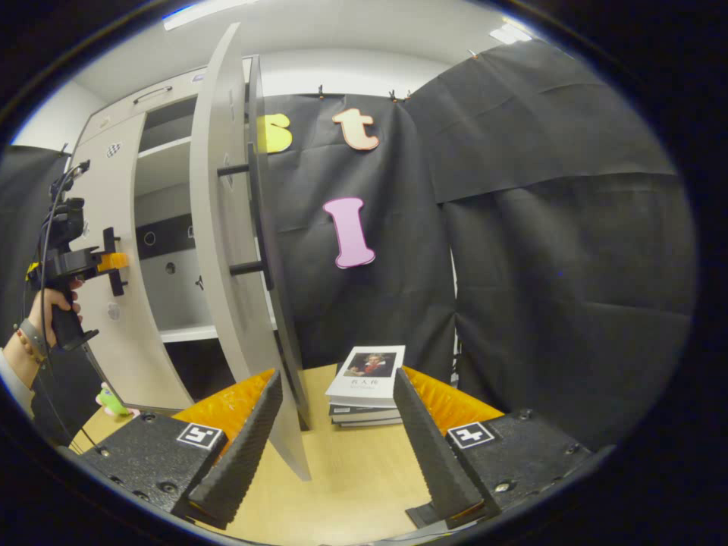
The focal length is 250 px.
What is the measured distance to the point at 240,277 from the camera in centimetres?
21.7

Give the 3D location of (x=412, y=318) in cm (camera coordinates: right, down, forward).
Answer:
(23.2, 23.7, 110.5)

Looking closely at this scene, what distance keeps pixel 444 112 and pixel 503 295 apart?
0.90m

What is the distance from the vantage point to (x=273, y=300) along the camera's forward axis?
40.0cm

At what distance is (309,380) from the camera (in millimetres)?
774

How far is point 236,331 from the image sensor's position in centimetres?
16.2

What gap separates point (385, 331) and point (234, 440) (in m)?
1.05

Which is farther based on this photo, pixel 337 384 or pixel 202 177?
pixel 337 384

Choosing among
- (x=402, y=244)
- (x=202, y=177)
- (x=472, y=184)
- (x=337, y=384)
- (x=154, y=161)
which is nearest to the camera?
(x=202, y=177)

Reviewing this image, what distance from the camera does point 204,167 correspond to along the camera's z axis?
0.14 metres

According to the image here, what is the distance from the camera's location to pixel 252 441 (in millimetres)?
71

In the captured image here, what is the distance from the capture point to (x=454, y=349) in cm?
122.5

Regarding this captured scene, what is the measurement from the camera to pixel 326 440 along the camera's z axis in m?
0.45

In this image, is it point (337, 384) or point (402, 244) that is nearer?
point (337, 384)

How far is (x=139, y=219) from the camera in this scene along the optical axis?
0.50 m

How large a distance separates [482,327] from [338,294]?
2.184 feet

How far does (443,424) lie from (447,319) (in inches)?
45.25

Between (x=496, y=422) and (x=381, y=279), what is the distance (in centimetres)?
96.5

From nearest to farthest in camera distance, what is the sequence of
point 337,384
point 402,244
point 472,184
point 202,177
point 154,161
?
point 202,177 → point 154,161 → point 337,384 → point 472,184 → point 402,244

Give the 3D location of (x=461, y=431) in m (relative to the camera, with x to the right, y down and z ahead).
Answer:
(0.040, 0.067, 0.069)

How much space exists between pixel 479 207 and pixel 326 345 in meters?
0.90

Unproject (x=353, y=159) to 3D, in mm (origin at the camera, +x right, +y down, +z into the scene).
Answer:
(-31, -566, 966)

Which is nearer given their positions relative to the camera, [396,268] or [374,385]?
[374,385]
